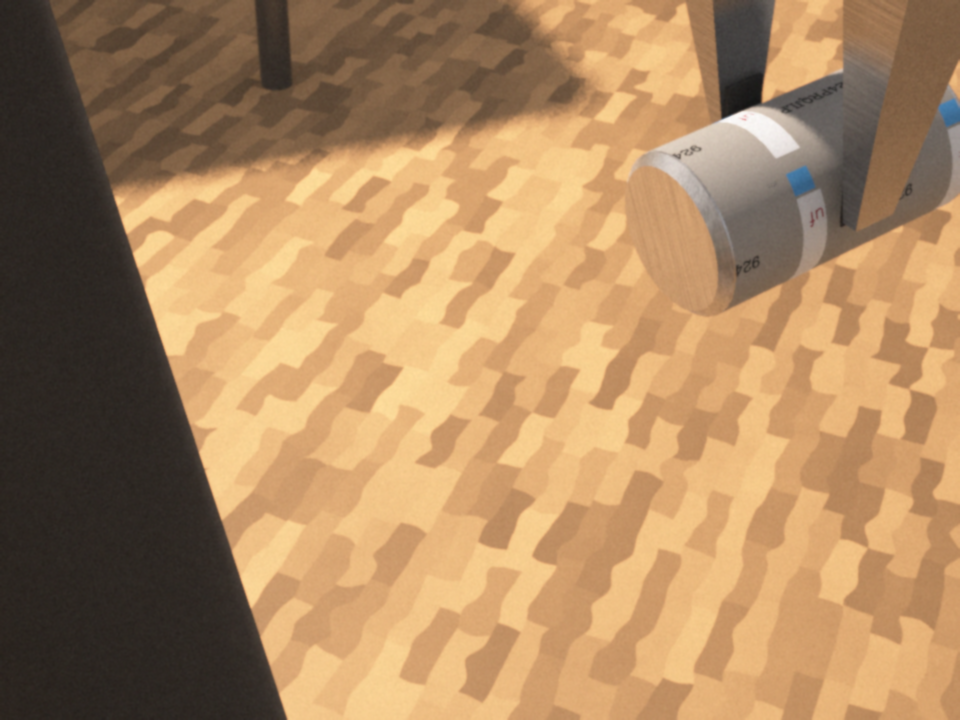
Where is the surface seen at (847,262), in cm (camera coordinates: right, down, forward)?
(27.3, -7.3, 108.5)

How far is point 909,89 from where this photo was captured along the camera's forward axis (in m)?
0.48

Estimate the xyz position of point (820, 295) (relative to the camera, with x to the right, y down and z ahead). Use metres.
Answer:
(0.245, -0.047, 1.051)

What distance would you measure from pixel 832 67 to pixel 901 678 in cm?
71.1

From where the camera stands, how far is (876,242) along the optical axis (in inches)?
43.58

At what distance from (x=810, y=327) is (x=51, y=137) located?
87.6cm

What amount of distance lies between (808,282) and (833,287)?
0.059 feet

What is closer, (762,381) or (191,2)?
(762,381)

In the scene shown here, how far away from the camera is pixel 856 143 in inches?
19.71

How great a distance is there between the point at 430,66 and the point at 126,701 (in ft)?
3.62

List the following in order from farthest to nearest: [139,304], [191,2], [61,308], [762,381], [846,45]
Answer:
[191,2]
[762,381]
[846,45]
[139,304]
[61,308]

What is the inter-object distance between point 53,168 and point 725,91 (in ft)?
1.34

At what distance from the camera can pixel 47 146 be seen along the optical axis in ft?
0.63

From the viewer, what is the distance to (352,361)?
0.98 meters

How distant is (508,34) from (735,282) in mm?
890

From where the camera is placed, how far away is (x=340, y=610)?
0.81 meters

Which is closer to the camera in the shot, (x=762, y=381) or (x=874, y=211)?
(x=874, y=211)

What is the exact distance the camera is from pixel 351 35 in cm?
135.8

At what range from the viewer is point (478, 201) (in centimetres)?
113.8

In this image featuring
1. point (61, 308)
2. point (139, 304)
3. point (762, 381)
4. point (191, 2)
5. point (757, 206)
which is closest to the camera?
point (61, 308)

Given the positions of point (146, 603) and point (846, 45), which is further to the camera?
point (846, 45)

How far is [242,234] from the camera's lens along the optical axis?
109.4 centimetres

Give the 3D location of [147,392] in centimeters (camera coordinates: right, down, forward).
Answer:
(-5.3, 0.5, 23.1)
